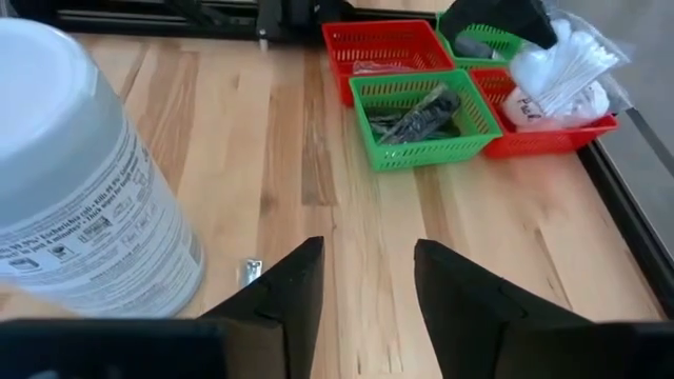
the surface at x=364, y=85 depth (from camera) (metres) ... 0.413
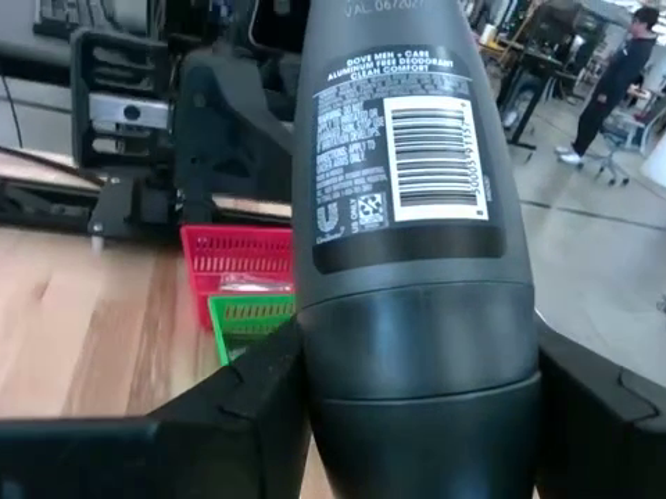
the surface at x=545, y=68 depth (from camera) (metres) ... 4.696
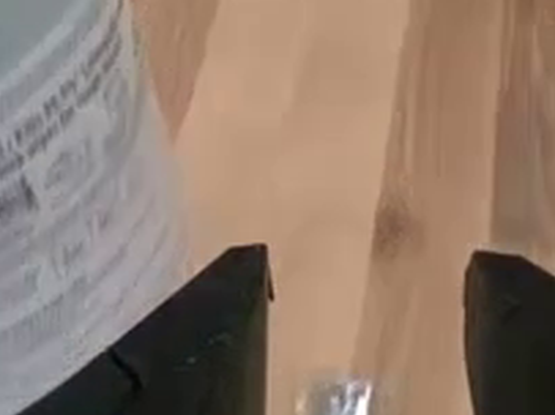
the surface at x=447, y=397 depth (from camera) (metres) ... 0.304
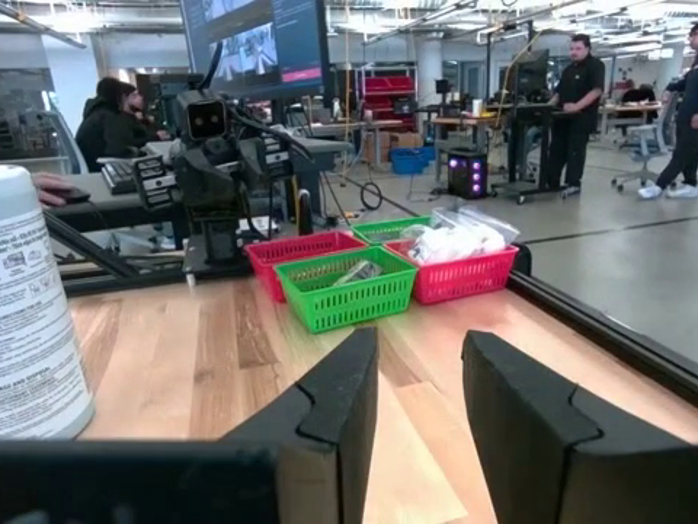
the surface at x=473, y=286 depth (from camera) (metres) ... 0.608
